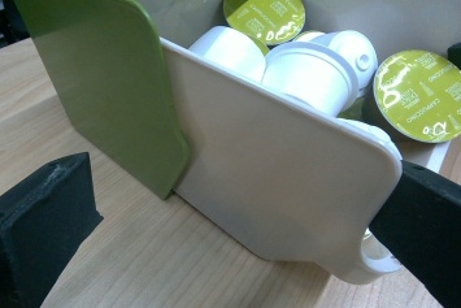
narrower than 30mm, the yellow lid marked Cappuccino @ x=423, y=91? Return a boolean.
false
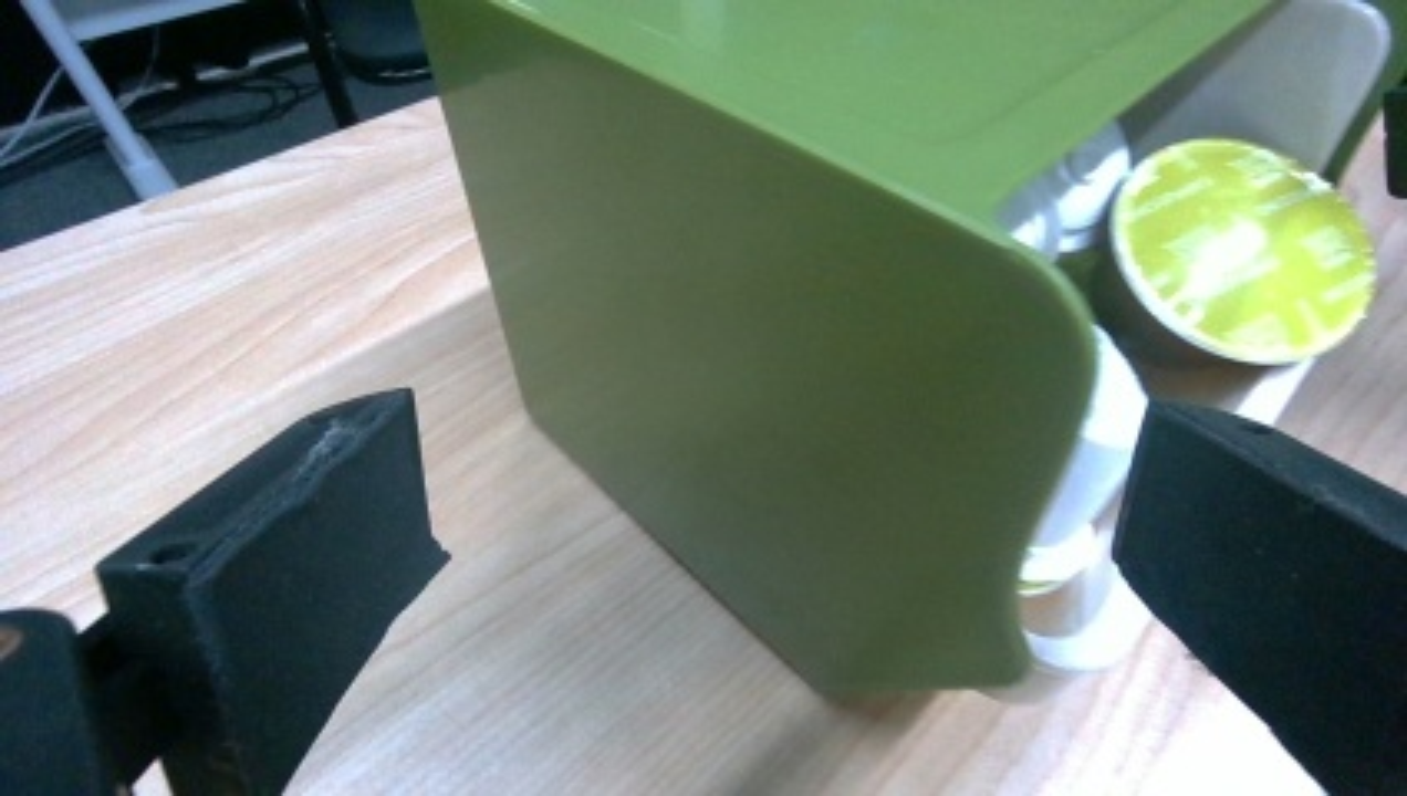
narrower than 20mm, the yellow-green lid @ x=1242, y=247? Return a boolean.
false
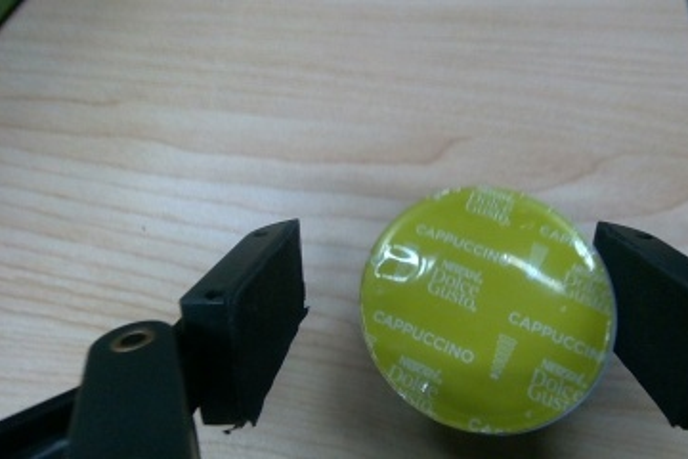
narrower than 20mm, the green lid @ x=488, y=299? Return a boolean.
false
